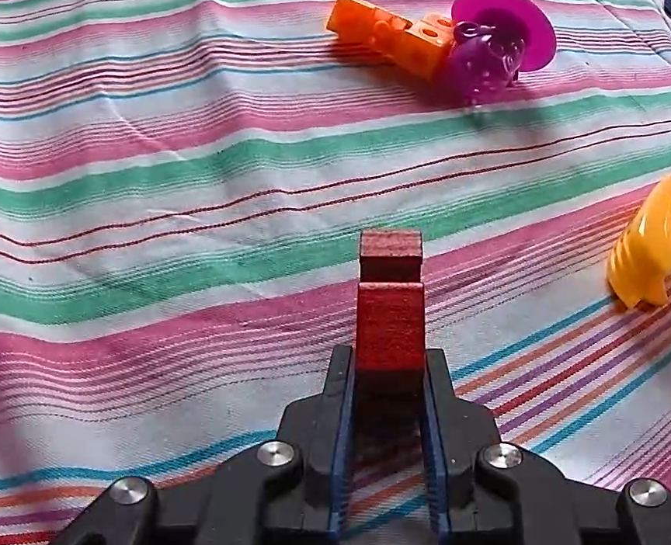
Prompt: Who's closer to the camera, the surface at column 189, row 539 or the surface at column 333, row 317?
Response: surface at column 189, row 539

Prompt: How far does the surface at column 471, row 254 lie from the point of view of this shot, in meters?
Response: 0.156

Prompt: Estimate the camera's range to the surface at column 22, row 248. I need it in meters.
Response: 0.133

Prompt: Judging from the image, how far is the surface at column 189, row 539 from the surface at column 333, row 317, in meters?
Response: 0.081

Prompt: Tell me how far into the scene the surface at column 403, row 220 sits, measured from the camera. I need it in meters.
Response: 0.161

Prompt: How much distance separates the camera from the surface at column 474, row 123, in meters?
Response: 0.197

